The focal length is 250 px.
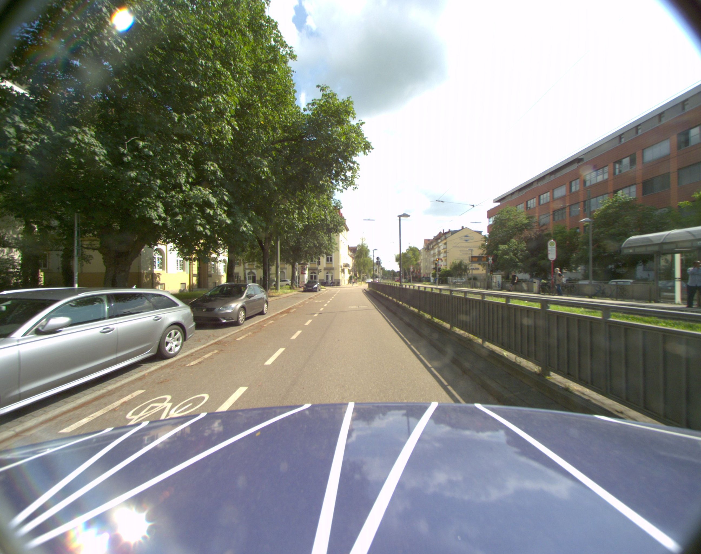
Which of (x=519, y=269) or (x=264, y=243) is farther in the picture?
(x=519, y=269)

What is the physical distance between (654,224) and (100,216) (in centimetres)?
3799

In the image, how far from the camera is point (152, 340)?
4.55m

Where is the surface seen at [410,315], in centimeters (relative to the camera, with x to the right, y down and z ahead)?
(225, 136, 952)

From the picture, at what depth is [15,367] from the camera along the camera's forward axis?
2.71 m

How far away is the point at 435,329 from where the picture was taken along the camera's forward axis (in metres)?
6.76

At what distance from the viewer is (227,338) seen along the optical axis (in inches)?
288

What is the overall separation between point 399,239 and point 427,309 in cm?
585

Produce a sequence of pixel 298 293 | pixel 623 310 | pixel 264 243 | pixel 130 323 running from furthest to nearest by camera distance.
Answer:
pixel 298 293 → pixel 264 243 → pixel 623 310 → pixel 130 323

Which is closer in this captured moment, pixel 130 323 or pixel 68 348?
pixel 68 348

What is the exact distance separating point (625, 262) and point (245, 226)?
34.3 m

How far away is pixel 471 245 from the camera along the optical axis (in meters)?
79.8

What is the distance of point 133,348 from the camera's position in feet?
13.6

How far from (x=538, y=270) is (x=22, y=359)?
43385mm

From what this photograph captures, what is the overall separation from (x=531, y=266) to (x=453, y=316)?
1351 inches

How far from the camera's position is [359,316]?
423 inches

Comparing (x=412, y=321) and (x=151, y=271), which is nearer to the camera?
(x=412, y=321)

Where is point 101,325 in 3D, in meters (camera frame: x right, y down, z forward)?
(-3.91, 0.71, 3.83)

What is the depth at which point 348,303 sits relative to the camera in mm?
16081

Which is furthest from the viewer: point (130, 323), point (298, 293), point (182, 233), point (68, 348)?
point (298, 293)

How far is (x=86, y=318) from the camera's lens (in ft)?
12.7

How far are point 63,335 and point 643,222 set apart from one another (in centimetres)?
3588

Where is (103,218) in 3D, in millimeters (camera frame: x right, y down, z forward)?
(-6609, -1615, 6547)
